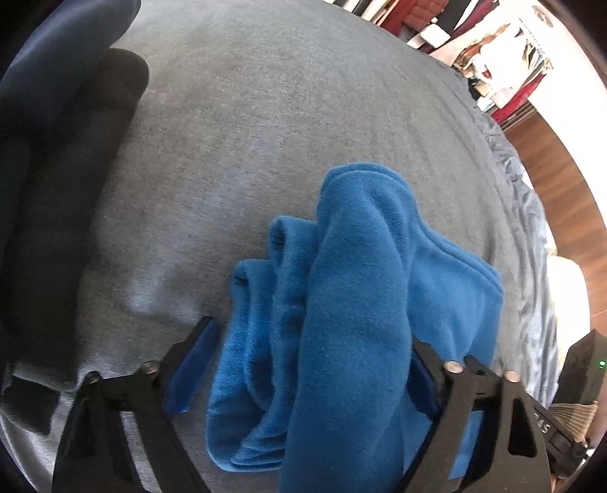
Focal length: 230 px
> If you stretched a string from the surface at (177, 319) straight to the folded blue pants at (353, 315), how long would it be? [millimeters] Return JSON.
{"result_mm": 59}
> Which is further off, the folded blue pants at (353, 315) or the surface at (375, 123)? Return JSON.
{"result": "surface at (375, 123)"}
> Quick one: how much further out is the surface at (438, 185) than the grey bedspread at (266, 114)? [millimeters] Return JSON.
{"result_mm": 67}
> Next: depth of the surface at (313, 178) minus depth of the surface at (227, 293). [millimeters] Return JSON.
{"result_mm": 34}
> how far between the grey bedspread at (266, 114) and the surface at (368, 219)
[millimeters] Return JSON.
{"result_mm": 97}
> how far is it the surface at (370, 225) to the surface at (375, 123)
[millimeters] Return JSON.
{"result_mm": 150}
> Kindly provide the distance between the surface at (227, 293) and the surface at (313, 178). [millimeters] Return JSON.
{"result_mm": 72}
